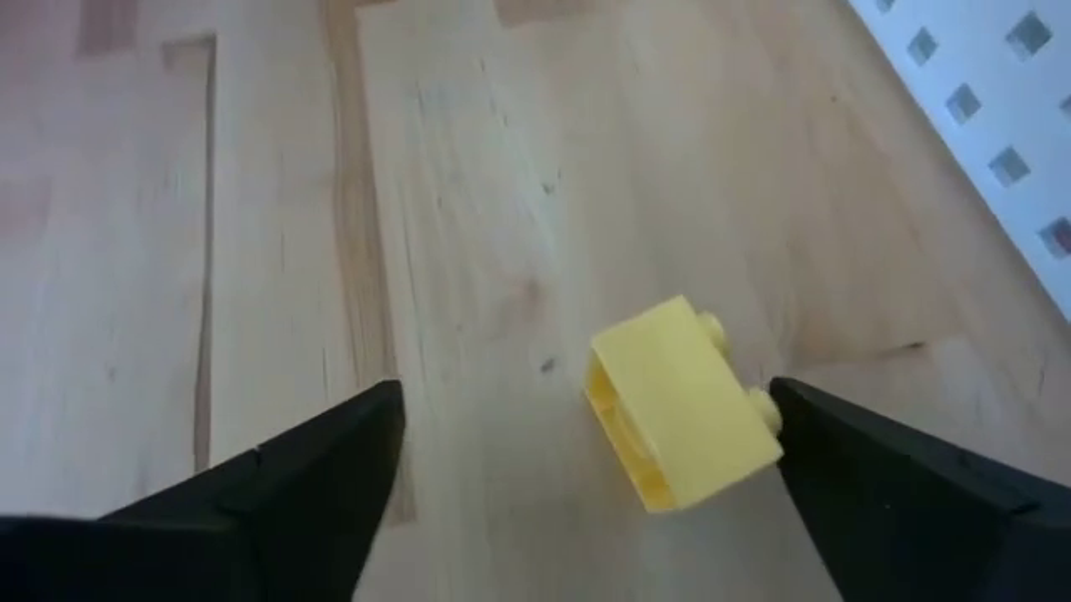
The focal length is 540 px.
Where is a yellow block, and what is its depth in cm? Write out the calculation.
Location: (693, 427)
Endpoints: (636, 318), (725, 485)
Size in the image = sqrt((725 - 636)**2 + (485 - 318)**2) = 189 px
Physical size ~ 3.1 cm
Distance = focal length * physical size / size in the image = 540 * 3.1 / 189 = 8.9 cm
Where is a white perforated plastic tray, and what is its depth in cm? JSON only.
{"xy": [976, 51], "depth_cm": 12.8}
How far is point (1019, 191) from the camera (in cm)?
12.7
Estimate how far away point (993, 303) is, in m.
0.128
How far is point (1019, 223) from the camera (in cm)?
12.8
